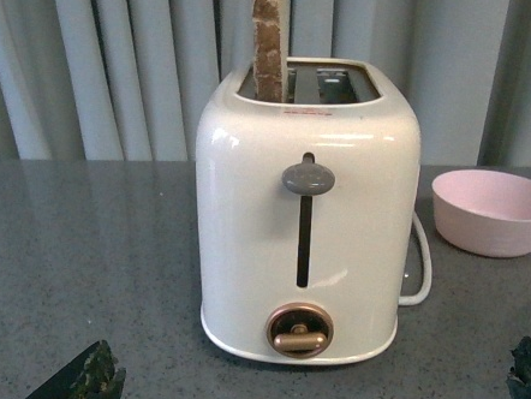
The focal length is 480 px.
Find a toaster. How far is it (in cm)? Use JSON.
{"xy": [306, 178], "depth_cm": 21.3}
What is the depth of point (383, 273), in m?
0.270
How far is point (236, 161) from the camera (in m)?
0.242
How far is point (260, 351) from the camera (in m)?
0.290
